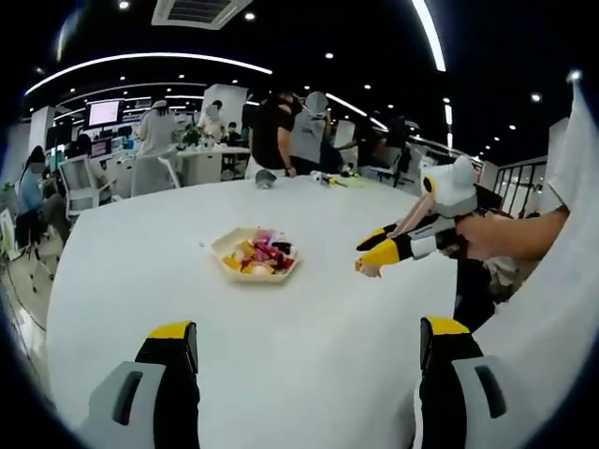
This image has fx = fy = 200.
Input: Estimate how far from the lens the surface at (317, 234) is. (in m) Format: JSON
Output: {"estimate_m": 0.634}
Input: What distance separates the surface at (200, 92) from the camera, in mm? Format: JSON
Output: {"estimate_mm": 4334}
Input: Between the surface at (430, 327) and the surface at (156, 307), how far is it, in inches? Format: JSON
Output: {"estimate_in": 15.5}
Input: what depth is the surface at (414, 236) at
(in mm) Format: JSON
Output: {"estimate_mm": 221}
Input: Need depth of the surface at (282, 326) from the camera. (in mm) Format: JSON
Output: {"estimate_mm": 304}
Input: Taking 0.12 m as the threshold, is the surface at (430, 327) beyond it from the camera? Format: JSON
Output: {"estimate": false}
